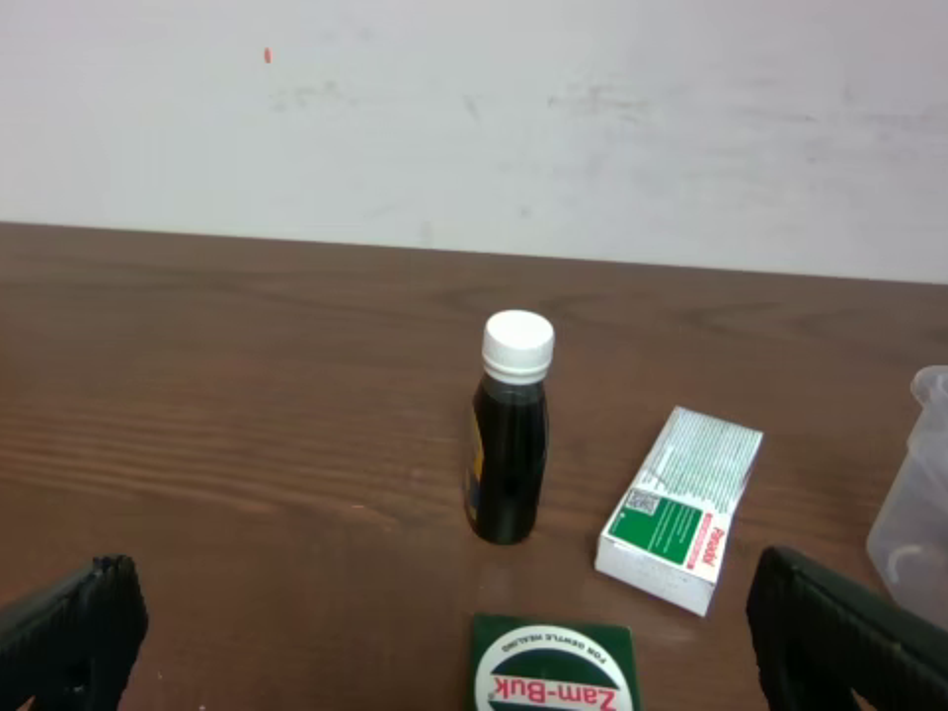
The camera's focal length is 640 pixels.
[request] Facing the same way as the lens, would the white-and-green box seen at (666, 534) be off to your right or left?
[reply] right
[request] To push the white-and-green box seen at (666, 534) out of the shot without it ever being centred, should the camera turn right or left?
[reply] left
